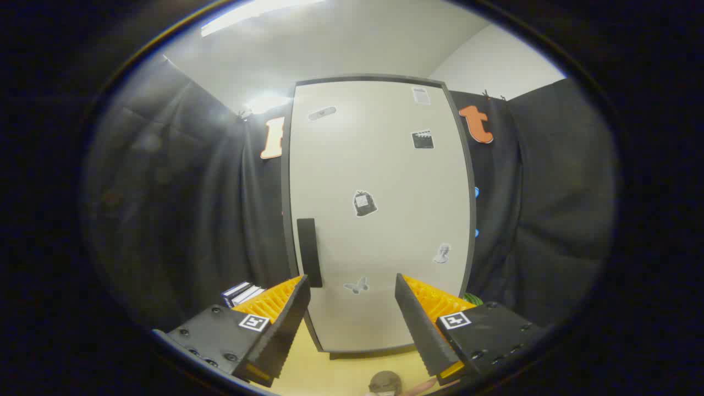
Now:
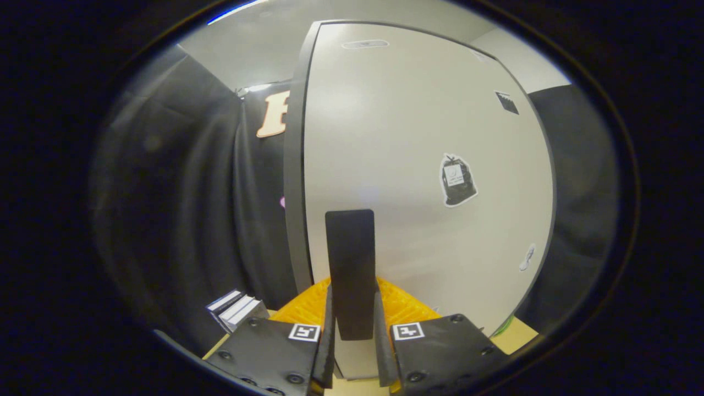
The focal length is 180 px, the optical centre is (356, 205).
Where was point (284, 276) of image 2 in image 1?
[283, 270]
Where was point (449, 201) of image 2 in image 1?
[358, 214]
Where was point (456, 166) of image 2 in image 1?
[363, 196]
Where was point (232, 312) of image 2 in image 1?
[242, 297]
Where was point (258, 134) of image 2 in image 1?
[262, 156]
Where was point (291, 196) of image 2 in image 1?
[284, 212]
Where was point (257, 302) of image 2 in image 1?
[261, 288]
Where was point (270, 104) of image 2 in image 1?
[270, 128]
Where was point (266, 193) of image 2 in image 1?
[269, 204]
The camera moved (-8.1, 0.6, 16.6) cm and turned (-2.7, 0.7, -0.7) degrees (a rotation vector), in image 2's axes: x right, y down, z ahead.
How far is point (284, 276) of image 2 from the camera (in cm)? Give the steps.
Match in image 1: (283, 270)
Lens distortion: too large to triangulate
Estimated depth ≈ 70.9 cm
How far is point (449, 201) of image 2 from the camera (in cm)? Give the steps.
Match in image 1: (358, 214)
Lens distortion: too large to triangulate
Estimated depth ≈ 14.5 cm
